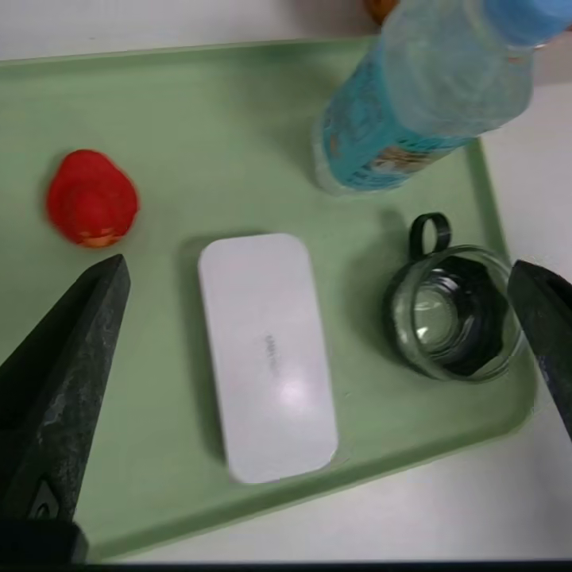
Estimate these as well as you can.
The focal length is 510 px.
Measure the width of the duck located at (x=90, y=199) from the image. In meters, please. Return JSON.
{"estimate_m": 0.048}
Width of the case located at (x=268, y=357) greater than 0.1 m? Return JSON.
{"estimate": false}
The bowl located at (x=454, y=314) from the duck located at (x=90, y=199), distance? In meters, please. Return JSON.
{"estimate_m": 0.226}
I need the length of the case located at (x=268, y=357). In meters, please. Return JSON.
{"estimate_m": 0.129}
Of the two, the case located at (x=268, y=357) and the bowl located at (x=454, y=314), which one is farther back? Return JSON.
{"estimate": "bowl"}
